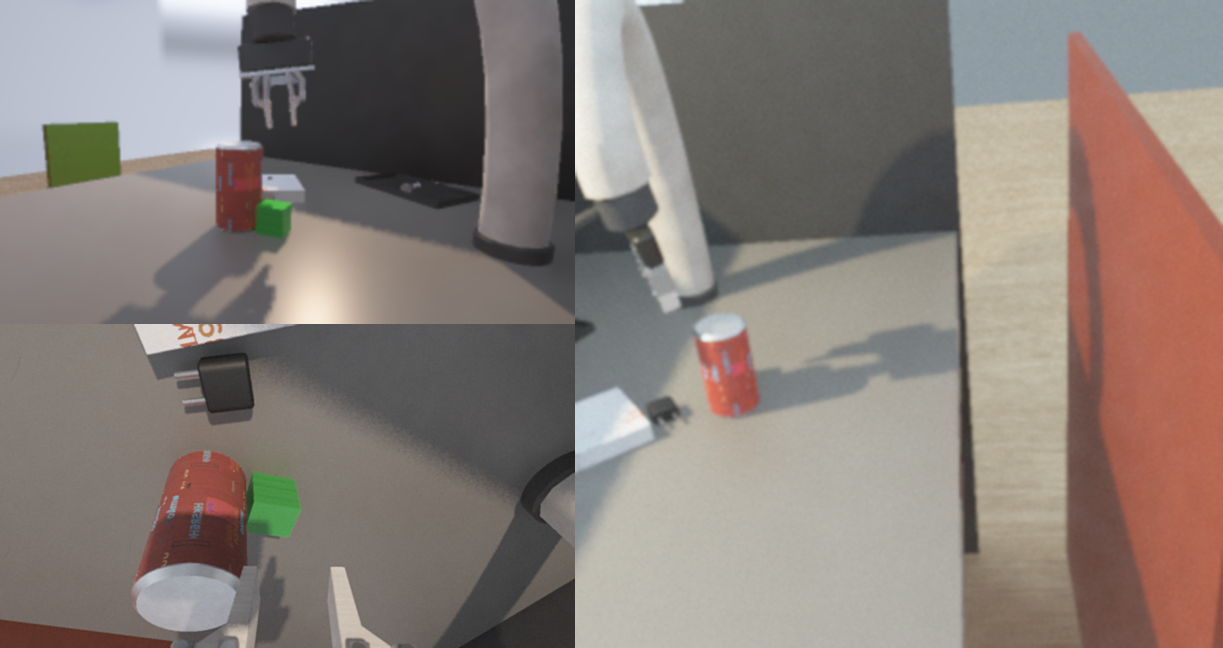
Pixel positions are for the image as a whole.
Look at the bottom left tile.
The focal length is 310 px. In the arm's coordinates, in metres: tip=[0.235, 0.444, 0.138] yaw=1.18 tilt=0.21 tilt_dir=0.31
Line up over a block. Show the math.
Block: at (271, 505)
Going straight down, the gripper lands at: (270, 429)
Gap right in the image ≈ -0.004 m
Gap up in the image ≈ -0.046 m
Image right, in the arm's axes = (cos(yaw), sin(yaw)) = (cos(1.18), sin(1.18)) = (0.381, 0.925)
Image up, in the arm's axes = (-sin(yaw), cos(yaw)) = (-0.925, 0.381)
Move = gap right × image right + gap up × image up = -0.004 × (0.381, 0.925) + (-0.046) × (-0.925, 0.381) = (0.041, -0.021) m
New position = tip + move = (0.235, 0.444) + (0.041, -0.021) = (0.276, 0.423) m
Length of the move = √(0.041² + (-0.021)²) = 0.046 m
Lined up to begin with (within 0.02 m)? 0.046 ≥ 0.02, so no
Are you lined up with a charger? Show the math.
Charger: at (222, 383)
Going straight down, the gripper lands at: (270, 429)
Gap right in the image ≈ -0.030 m
Gap up in the image ≈ 0.047 m
Image right, in the arm's axes = (cos(yaw), sin(yaw)) = (cos(1.18), sin(1.18)) = (0.381, 0.925)
Image up, in the arm's axes = (-sin(yaw), cos(yaw)) = (-0.925, 0.381)
Move = gap right × image right + gap up × image up = -0.030 × (0.381, 0.925) + 0.047 × (-0.925, 0.381) = (-0.055, -0.010) m
New position = tip + move = (0.235, 0.444) + (-0.055, -0.010) = (0.180, 0.434) m
Length of the move = √((-0.055)² + (-0.010)²) = 0.056 m
Lined up (within 0.02 m)? 0.056 ≥ 0.02, so no
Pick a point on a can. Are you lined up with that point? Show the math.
Can: at (194, 545)
Going straight down, the gripper lands at: (270, 429)
Gap right in the image ≈ -0.050 m
Gap up in the image ≈ -0.013 m
Image right, in the arm's axes = (cos(yaw), sin(yaw)) = (cos(1.18), sin(1.18)) = (0.381, 0.925)
Image up, in the arm's axes = (-sin(yaw), cos(yaw)) = (-0.925, 0.381)
Move = gap right × image right + gap up × image up = -0.050 × (0.381, 0.925) + (-0.013) × (-0.925, 0.381) = (-0.007, -0.051) m
New position = tip + move = (0.235, 0.444) + (-0.007, -0.051) = (0.228, 0.393) m
Length of the move = √((-0.007)² + (-0.051)²) = 0.051 m
Lined up (within 0.02 m)? 0.051 ≥ 0.02, so no
